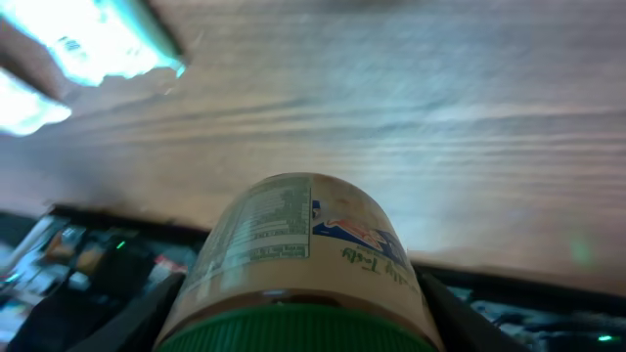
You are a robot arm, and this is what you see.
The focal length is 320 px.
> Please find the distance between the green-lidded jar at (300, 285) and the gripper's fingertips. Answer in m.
I'd put it at 0.032 m.
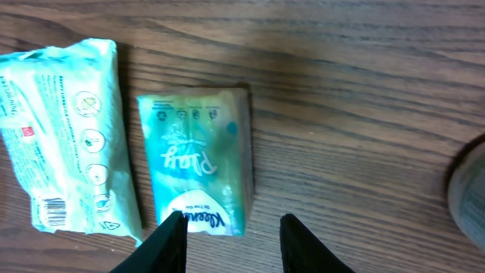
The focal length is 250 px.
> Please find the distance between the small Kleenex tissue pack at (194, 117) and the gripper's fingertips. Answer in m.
I'd put it at 0.049 m.
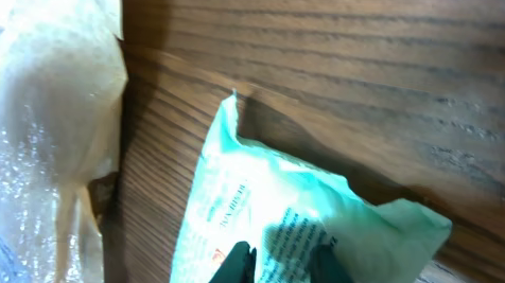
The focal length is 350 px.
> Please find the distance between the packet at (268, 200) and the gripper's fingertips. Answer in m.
I'd put it at 0.018 m.
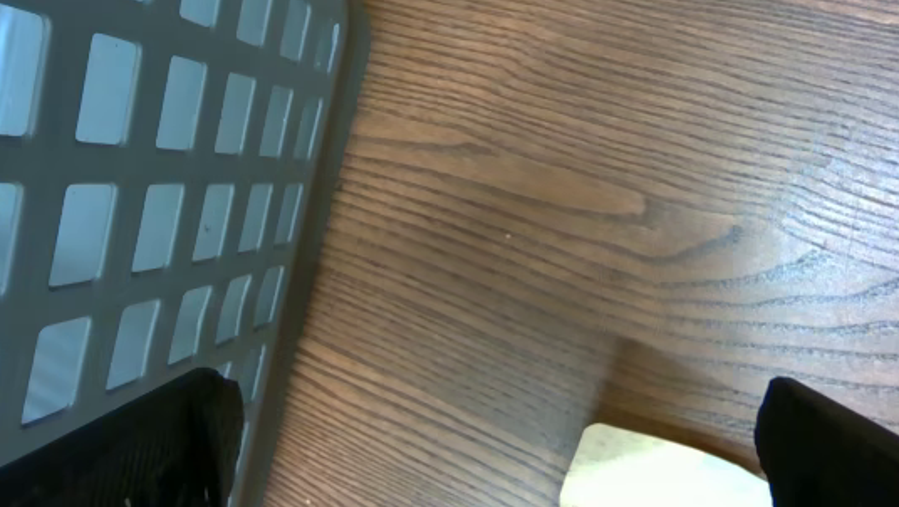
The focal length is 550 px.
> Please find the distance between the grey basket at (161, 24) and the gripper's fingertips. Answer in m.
I'd put it at 0.125 m.
